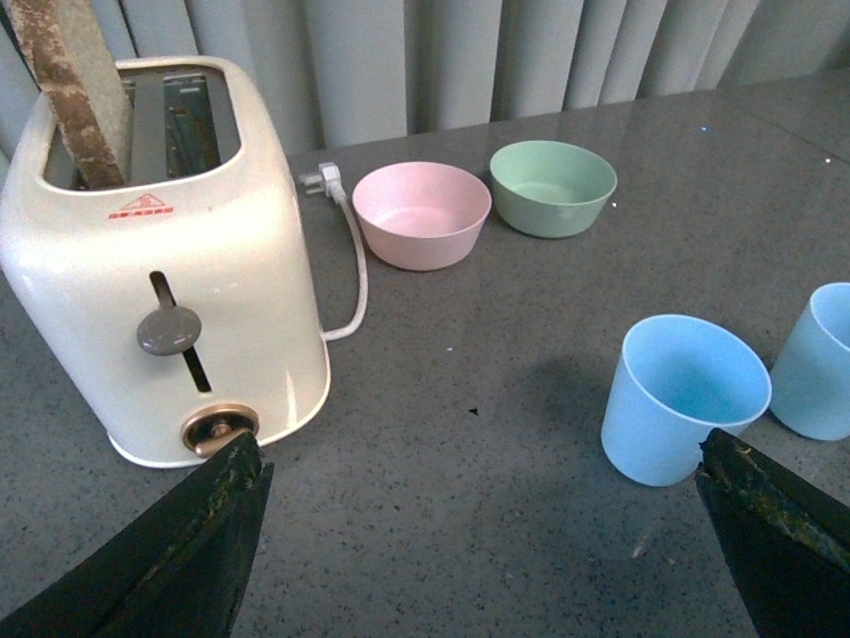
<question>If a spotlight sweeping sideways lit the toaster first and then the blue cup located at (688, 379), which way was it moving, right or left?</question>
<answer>Right</answer>
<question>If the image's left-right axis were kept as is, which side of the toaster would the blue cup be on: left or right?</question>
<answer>Right</answer>
